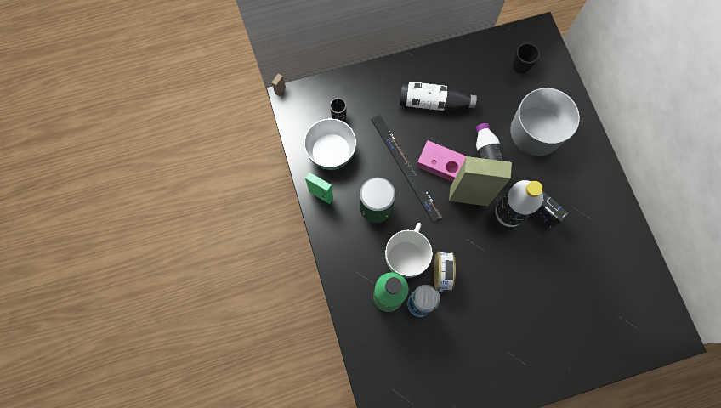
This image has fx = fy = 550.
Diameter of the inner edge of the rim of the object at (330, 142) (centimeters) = 11.3
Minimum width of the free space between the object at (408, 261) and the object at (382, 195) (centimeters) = 5.2
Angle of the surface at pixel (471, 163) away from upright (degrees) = 90
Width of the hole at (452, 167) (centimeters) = 2.9
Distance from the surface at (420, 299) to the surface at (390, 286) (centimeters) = 8.1
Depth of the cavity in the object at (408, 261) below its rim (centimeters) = 8.0
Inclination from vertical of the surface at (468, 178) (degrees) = 0
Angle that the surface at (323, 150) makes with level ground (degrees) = 0
